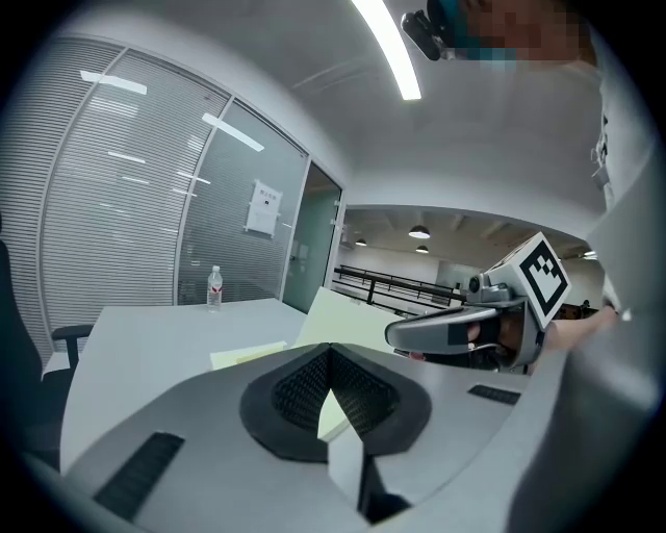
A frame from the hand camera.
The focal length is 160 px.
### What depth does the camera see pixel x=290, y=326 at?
72.9 cm

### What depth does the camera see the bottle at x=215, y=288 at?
63.5 cm

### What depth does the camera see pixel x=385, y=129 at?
213.4 cm

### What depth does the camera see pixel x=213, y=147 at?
87.2 cm

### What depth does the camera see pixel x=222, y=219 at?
109.9 cm

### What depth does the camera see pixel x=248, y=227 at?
130.6 cm

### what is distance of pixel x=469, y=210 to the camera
157.1 cm

